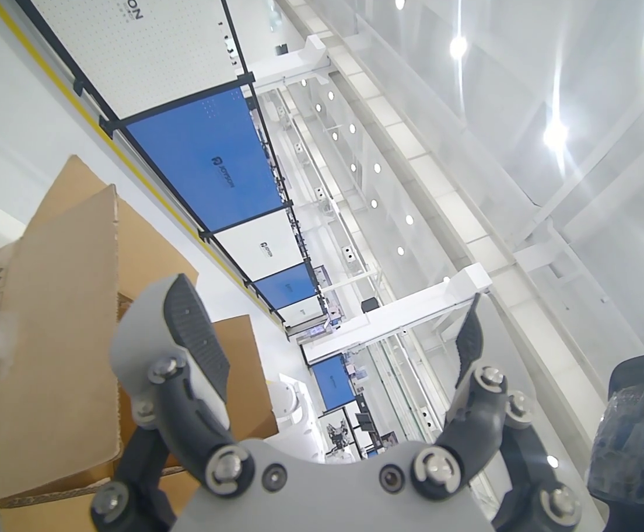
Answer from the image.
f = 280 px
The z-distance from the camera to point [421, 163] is 6.18 m.
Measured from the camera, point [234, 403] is 0.48 m away.
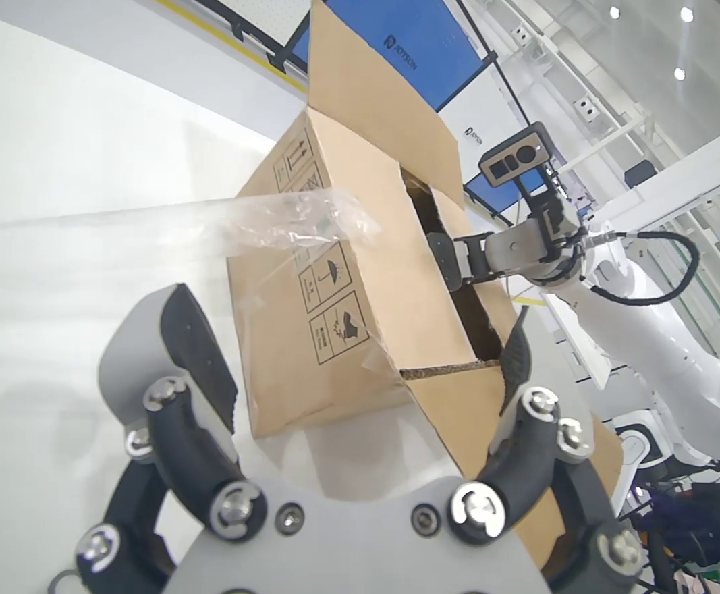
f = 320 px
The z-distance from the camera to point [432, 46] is 2.38 m.
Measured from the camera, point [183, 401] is 0.07 m away.
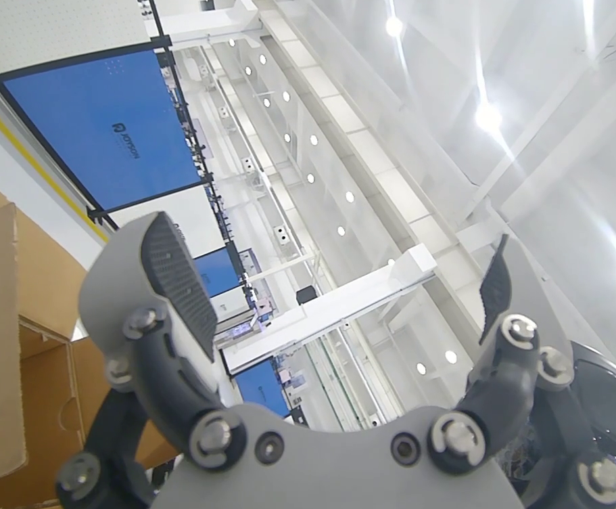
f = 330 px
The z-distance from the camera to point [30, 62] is 1.89 m.
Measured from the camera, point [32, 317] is 0.47 m away.
